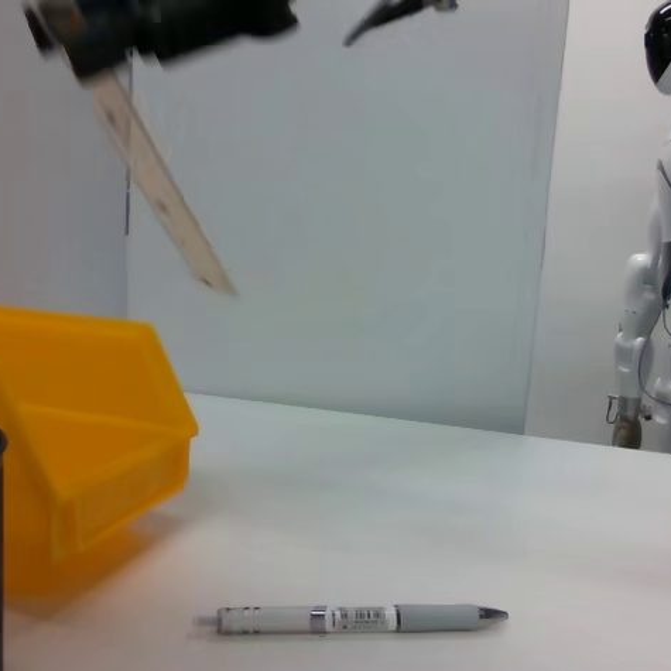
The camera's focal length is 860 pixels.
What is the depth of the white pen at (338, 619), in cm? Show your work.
Physical size ≈ 14.8 cm
Edges: (198, 622), (507, 617)
Apparent size = sqrt((507 - 198)^2 + (622 - 617)^2) = 309 px
Depth = focal length * physical size / apparent size = 860 * 14.8 / 309 = 41.2 cm
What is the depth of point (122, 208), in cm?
85.4
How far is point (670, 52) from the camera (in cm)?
189.6
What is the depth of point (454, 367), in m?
0.789
